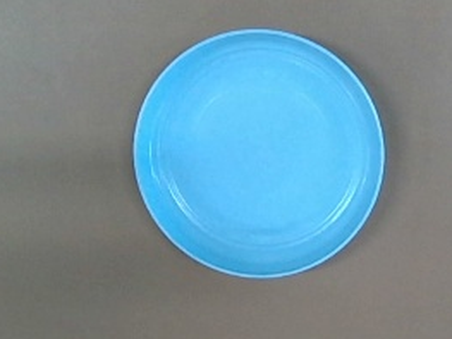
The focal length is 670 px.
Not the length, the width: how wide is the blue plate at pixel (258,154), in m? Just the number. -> 0.199
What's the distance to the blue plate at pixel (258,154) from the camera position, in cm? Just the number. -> 54.4
